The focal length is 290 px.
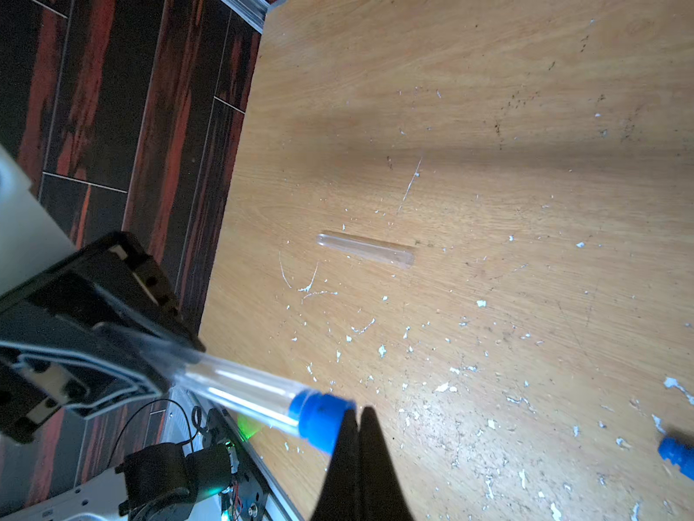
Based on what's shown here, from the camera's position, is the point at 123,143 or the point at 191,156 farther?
the point at 191,156

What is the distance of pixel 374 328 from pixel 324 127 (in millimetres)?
281

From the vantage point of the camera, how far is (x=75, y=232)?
1.770ft

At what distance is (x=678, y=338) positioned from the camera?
17.1 cm

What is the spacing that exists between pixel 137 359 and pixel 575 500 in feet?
0.917

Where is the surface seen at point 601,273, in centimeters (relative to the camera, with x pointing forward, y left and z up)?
(19.9, -17.8, -0.8)

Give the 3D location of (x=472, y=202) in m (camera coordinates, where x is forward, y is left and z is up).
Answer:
(0.266, -0.117, 0.050)

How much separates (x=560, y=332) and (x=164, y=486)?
0.490 m

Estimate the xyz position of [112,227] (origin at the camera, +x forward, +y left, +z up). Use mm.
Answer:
(571, 451, 59)

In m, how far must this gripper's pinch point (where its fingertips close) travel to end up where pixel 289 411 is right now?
0.027

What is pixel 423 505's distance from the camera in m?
0.269

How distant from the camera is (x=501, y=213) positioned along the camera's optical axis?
248 millimetres

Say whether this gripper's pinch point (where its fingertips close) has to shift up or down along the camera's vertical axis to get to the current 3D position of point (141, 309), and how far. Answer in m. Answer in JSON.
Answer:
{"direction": "up", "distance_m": 0.028}

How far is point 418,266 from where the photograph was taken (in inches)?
11.72

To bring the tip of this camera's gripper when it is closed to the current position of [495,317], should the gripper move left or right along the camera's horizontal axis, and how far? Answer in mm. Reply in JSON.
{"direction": "right", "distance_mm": 123}

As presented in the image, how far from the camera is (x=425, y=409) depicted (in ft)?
0.907

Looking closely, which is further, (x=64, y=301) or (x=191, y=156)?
(x=191, y=156)

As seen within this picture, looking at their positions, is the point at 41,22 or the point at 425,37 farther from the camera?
the point at 41,22

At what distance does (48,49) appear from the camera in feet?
1.541

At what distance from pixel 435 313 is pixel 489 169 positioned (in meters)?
0.132

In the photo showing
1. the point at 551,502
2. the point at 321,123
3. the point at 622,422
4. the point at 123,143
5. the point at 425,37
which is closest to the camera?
the point at 622,422

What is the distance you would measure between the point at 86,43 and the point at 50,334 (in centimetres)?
60.2

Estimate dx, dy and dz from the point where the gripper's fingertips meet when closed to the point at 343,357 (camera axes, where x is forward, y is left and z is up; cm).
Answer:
(25.9, 0.6, -5.9)

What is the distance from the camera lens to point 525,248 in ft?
0.762

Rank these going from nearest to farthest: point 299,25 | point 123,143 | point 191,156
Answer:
point 299,25 < point 123,143 < point 191,156

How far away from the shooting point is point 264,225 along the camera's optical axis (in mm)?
511

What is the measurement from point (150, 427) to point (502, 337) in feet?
2.724
